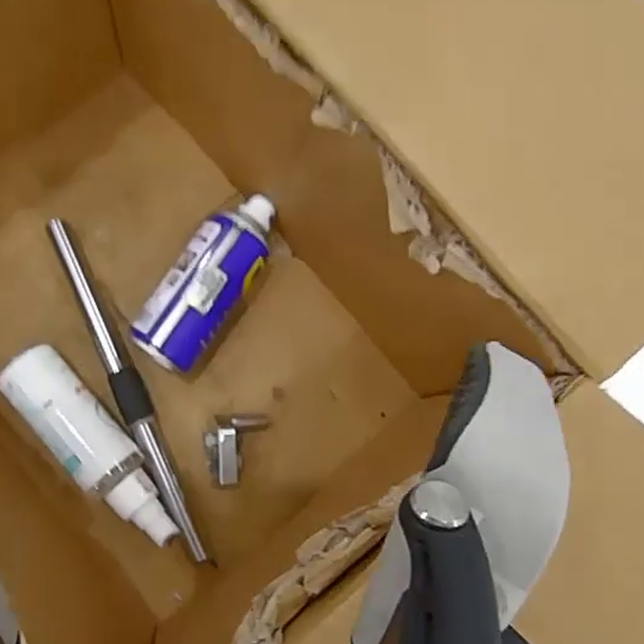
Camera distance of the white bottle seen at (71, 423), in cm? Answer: around 31.5cm
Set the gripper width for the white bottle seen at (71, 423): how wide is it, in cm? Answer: around 3.6cm
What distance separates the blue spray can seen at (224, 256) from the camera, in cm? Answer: around 33.2cm
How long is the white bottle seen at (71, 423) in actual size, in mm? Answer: around 129mm
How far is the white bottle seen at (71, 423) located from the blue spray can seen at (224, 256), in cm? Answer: around 12.3cm
